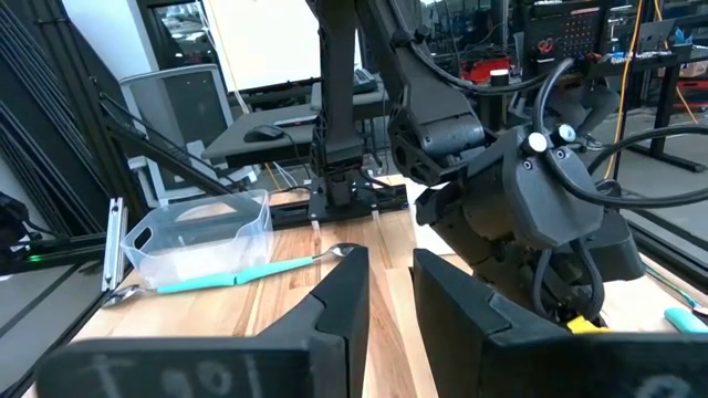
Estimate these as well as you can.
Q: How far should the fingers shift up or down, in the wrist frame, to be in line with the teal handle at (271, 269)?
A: Down: 22.1 cm.
